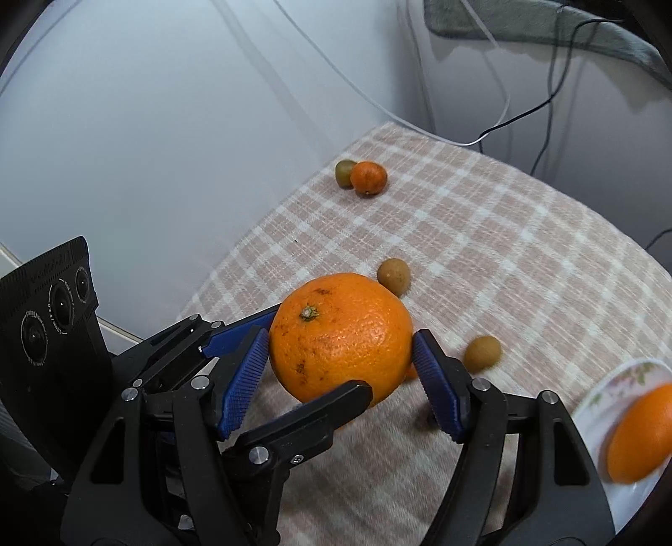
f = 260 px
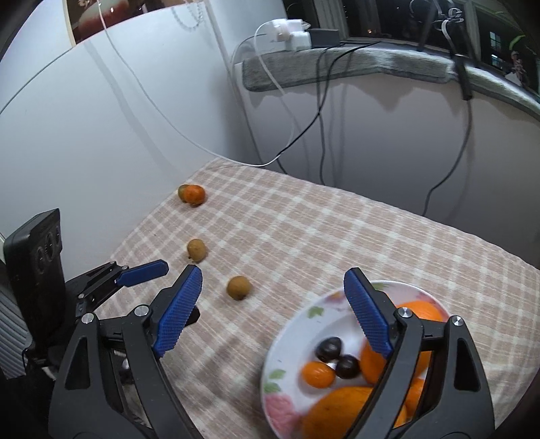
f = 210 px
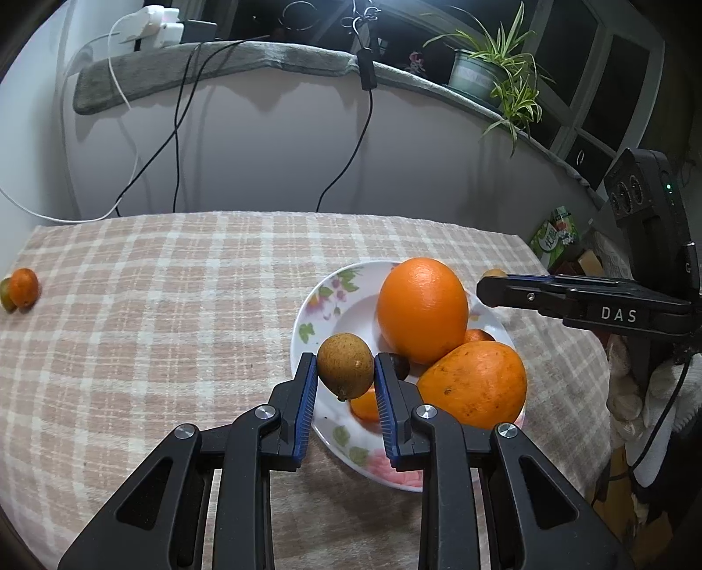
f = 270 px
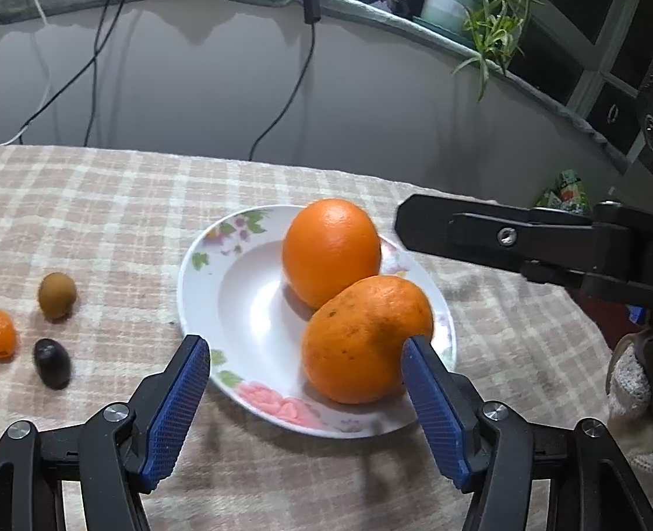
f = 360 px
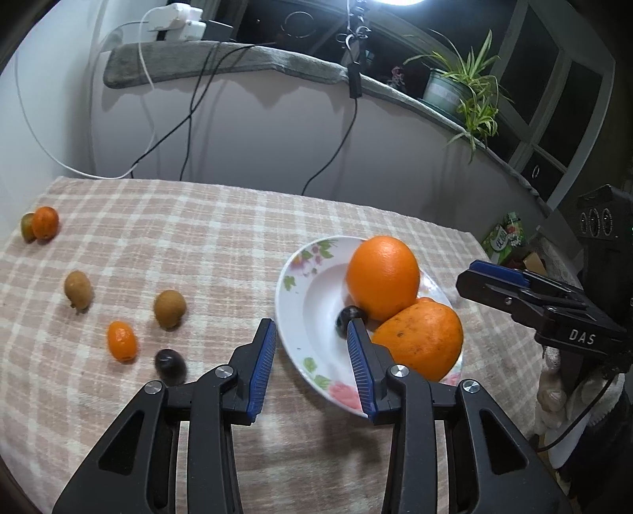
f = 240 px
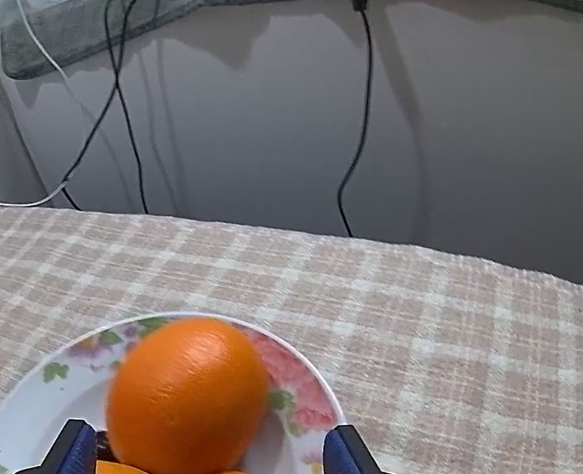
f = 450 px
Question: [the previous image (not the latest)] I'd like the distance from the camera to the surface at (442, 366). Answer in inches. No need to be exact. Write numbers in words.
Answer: Five inches

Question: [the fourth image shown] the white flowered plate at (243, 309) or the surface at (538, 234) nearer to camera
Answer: The surface at (538, 234)

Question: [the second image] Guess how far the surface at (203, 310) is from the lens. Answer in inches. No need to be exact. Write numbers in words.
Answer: Nine inches

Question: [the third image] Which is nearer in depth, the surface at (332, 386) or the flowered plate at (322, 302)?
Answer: The surface at (332, 386)

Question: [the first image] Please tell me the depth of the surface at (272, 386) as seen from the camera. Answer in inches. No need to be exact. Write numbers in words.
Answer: Eight inches

